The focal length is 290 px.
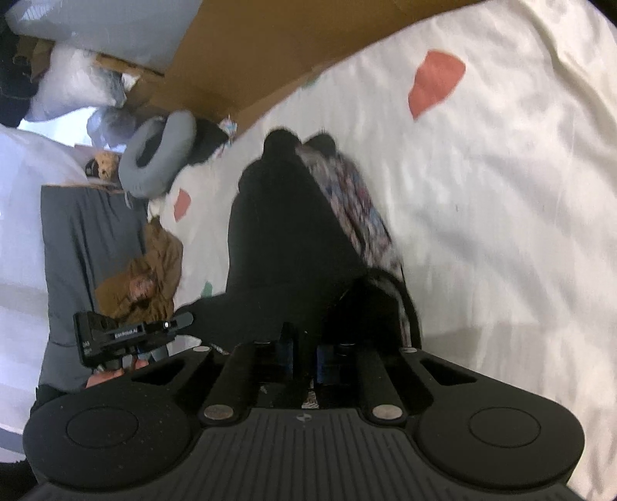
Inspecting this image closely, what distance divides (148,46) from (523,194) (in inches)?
28.65

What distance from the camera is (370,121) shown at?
25.0 centimetres

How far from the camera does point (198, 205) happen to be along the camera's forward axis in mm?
573

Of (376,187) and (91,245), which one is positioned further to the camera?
(91,245)

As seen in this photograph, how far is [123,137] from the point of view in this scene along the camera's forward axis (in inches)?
27.57

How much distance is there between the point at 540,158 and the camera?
122 millimetres

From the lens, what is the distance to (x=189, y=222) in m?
0.587

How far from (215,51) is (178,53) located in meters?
0.094

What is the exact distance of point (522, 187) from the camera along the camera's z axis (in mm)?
133

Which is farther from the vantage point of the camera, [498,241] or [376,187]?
[376,187]

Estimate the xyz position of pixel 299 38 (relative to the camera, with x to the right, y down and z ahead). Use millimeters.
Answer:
(-10, -329, 329)

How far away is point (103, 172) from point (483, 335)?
39.71 inches

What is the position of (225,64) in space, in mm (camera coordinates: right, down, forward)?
(-155, -379, 440)

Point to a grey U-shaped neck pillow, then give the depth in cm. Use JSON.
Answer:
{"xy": [158, 153], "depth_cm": 62.0}

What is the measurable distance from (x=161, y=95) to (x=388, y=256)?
2.366ft

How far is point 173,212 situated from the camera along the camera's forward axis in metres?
0.627

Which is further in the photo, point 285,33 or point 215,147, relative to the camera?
point 215,147

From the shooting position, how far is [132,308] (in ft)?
2.022
